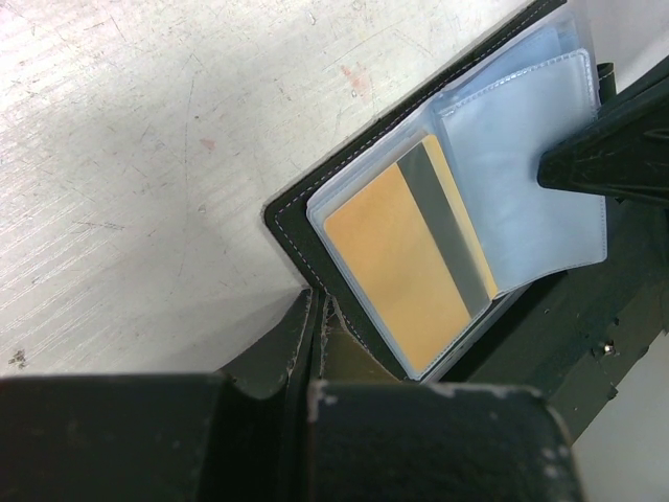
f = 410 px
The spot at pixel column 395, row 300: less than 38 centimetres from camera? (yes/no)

Yes.

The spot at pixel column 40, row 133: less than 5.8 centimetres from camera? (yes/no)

No.

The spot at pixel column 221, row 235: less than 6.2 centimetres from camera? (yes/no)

No.

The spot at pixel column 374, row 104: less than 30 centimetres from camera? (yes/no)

Yes.

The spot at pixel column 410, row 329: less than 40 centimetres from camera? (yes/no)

Yes.

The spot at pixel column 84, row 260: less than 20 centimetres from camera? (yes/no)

Yes.

